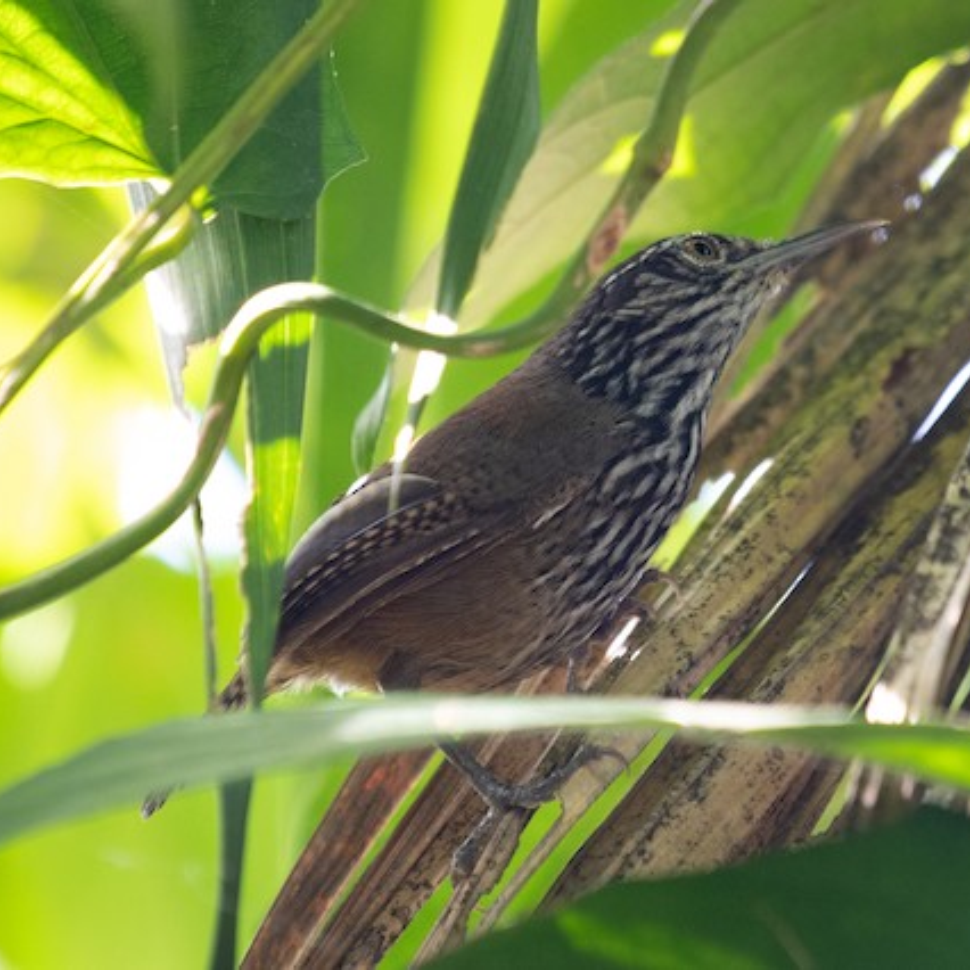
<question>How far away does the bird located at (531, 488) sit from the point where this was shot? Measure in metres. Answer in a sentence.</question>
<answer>The camera is separated from the bird located at (531, 488) by 0.38 metres.</answer>
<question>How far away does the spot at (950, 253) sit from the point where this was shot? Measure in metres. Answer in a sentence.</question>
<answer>The camera is separated from the spot at (950, 253) by 0.34 metres.</answer>
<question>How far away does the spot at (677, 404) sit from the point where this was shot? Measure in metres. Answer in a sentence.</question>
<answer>The camera is separated from the spot at (677, 404) by 0.41 metres.</answer>
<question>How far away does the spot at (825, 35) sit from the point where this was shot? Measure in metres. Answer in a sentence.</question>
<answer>The camera is separated from the spot at (825, 35) by 0.34 metres.</answer>
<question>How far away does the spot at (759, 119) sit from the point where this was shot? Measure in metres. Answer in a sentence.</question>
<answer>The camera is separated from the spot at (759, 119) by 0.35 metres.</answer>
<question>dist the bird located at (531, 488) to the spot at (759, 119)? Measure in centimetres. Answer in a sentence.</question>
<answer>A string stretched from the bird located at (531, 488) to the spot at (759, 119) would measure 6 centimetres.</answer>
